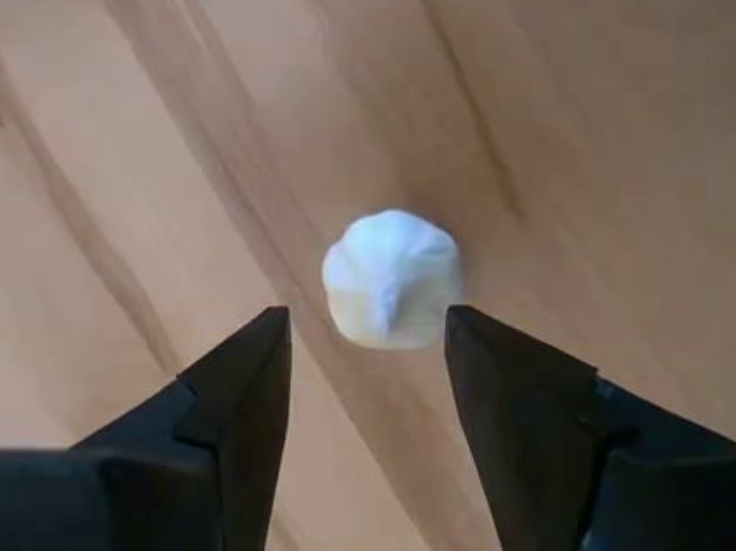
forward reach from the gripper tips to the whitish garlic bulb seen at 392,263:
2.2cm.
